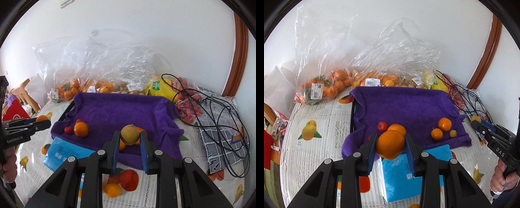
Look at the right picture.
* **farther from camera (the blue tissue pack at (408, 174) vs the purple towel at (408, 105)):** The purple towel
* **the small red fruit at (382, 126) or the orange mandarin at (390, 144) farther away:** The small red fruit
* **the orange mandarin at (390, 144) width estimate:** 1.2 inches
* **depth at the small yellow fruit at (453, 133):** 9.9 inches
